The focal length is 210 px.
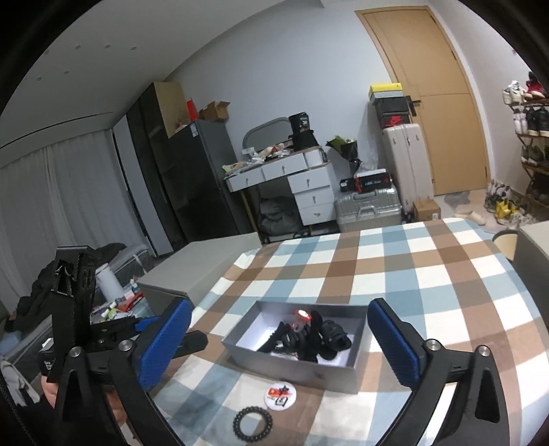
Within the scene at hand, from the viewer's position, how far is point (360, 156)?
1852mm

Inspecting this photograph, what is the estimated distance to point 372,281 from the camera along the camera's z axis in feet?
1.21

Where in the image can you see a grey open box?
(247,362)

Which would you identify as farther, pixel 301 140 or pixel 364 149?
pixel 364 149

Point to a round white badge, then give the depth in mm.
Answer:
(280, 395), 209 mm

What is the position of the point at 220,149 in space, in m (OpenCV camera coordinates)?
(-0.640, -0.933, 2.042)

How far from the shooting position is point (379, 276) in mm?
376

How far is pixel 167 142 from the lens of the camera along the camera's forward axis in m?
2.01

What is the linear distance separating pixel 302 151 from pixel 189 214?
1498mm

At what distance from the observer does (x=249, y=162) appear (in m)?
1.89

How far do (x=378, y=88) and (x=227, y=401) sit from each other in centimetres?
186.3

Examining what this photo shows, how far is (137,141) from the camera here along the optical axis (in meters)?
2.19

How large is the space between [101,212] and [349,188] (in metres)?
3.44

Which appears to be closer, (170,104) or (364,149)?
(364,149)

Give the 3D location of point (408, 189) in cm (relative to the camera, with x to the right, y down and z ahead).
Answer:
(96.5, -36.3, 135.3)

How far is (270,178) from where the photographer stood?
5.805ft

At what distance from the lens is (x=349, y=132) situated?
1.78m

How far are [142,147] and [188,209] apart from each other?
1.17m

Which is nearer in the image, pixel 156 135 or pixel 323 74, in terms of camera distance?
pixel 323 74

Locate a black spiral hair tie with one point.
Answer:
(253, 423)
